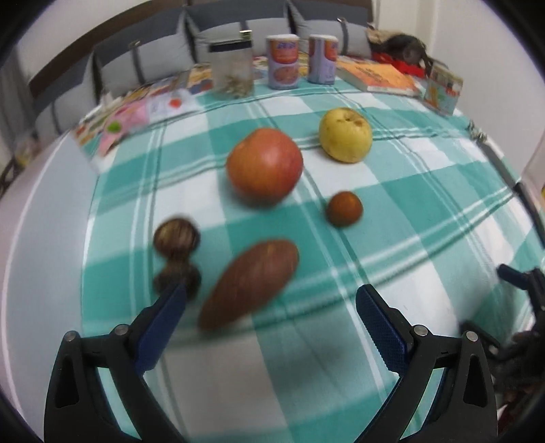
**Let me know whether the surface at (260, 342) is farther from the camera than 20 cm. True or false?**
false

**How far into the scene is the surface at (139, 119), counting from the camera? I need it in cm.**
29.1 cm

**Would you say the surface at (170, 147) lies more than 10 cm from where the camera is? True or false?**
true

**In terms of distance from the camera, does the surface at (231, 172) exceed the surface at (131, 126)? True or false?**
false

